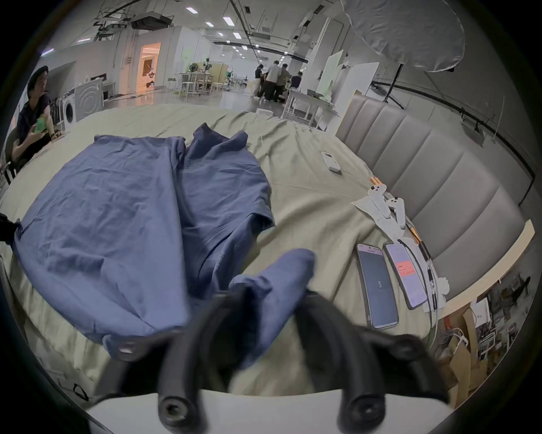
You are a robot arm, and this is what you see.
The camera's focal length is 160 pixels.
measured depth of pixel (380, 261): 10 inches
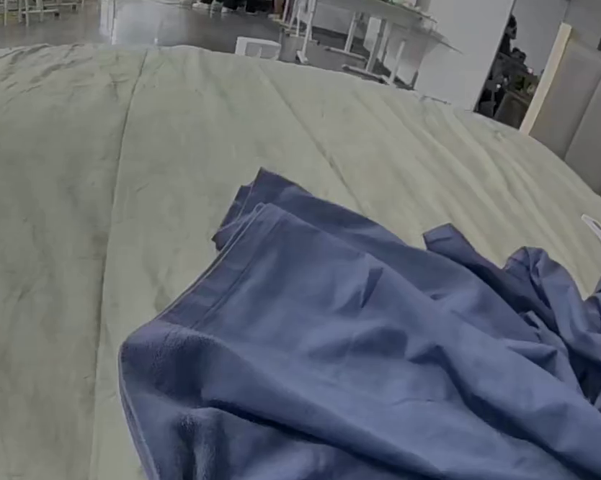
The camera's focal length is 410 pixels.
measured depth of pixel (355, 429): 7 inches
